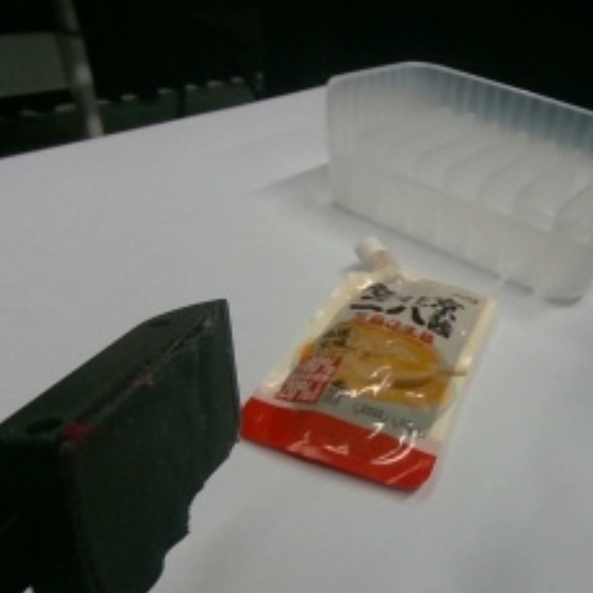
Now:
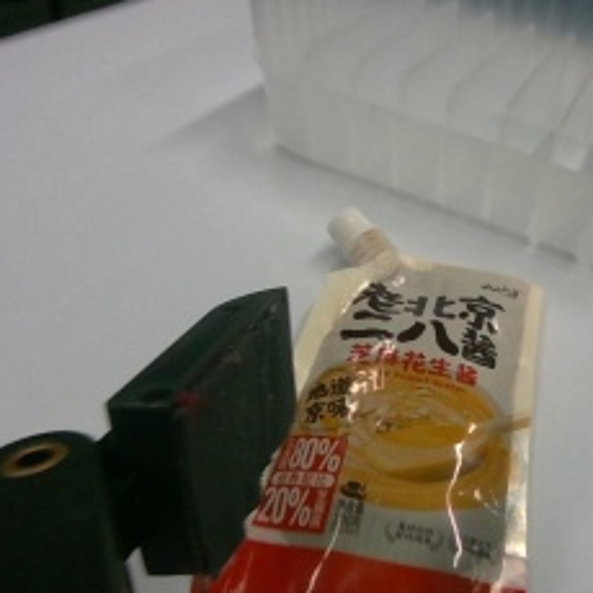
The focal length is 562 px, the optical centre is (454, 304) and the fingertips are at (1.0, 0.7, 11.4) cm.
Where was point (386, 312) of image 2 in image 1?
[382, 298]
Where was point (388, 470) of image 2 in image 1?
[362, 377]
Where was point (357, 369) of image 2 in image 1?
[355, 324]
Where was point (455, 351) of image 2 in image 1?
[422, 324]
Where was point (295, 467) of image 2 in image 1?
[306, 371]
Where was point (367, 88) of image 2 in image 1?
[395, 164]
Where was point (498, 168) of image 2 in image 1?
[476, 221]
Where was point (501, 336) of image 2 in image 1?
[458, 322]
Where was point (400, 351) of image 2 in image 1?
[386, 319]
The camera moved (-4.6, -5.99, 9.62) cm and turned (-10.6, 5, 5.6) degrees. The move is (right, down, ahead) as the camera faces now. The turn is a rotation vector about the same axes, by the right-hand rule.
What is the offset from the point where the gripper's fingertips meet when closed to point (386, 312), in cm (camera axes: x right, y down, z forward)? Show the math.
Same point in image 1: (382, 298)
Lens distortion: small
With the camera's turn undone = (382, 298) rotated by (10.6, -5, -5.6) degrees = (324, 202)
Shift in y = 202 - 312 = -110 px
Pixels from centre = 202 - 304 = -102 px
Depth = (focal length * move down - pixels from centre * move ahead) / shift = (562 * (-5.99) - (-102) * 9.62) / (-110) = (-3366.38 - (-981.24)) / (-110) = -2385.14 / (-110) = 21.7 cm
Right of the camera = (x - centre x) * depth / focal length = (386 - 454) * 21.7 / 562 = -2.6 cm
Down from the camera = (y - centre y) * depth / focal length = (312 - 304) * 21.7 / 562 = 0.3 cm
Offset = (right, down, depth) - fingertips = (-2.6, 0.3, 21.7) - (1.0, 0.7, 11.4) = (-3.6, -0.4, 10.3) cm
Between the fingers? no
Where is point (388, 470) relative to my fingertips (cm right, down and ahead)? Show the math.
Same point in image 1: (362, 377)
Lens distortion: small
With the camera's turn undone = (362, 377) rotated by (10.6, -5, -5.6) degrees = (314, 284)
Shift in y = 284 - 470 = -186 px
Pixels from centre = 284 - 304 = -20 px
Depth = (focal length * move down - pixels from centre * move ahead) / shift = (562 * (-5.99) - (-20) * 9.62) / (-186) = (-3366.38 - (-192.4)) / (-186) = -3173.98 / (-186) = 17.1 cm
Right of the camera = (x - centre x) * depth / focal length = (388 - 454) * 17.1 / 562 = -2.0 cm
Down from the camera = (y - centre y) * depth / focal length = (470 - 304) * 17.1 / 562 = 5.1 cm
Offset = (right, down, depth) - fingertips = (-2.0, 5.1, 17.1) - (1.0, 0.7, 11.4) = (-3.0, 4.4, 5.7) cm
Between the fingers? no
